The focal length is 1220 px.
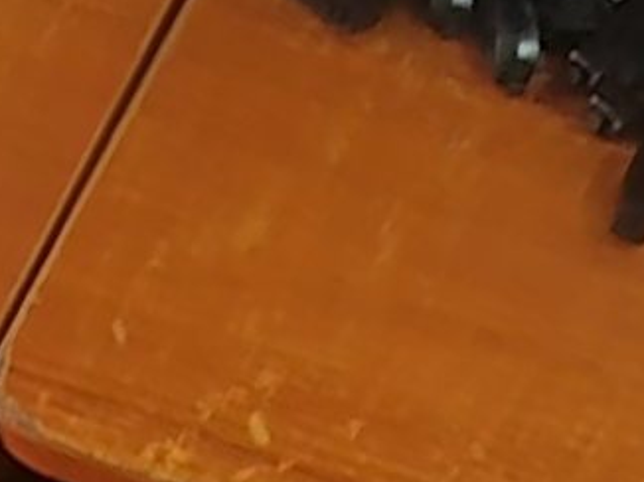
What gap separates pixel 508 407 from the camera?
372 mm

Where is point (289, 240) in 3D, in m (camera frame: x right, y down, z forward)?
(-0.011, 0.000, 0.394)

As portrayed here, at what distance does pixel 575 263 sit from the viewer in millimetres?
402

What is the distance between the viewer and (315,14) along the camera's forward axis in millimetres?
447

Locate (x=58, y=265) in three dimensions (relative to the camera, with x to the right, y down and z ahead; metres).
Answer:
(-0.083, 0.008, 0.381)

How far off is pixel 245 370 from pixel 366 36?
0.143m

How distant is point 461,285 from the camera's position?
0.392 m

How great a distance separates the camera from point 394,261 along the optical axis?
15.56 inches

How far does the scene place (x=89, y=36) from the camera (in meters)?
0.436

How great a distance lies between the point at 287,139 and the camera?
41.6 centimetres

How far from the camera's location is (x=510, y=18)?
44.4 cm

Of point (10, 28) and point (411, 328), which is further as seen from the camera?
point (10, 28)

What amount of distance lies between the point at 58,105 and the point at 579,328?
0.190 m

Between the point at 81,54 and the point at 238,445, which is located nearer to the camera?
the point at 238,445

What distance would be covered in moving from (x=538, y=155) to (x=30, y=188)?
0.174 m

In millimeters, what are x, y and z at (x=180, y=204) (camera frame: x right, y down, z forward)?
(-46, -12, 397)

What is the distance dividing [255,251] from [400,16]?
115 millimetres

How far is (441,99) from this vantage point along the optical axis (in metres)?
0.436

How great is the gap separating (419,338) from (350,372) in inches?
0.99

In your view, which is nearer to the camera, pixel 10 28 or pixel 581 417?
pixel 581 417

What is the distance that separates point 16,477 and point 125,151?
1.218 feet
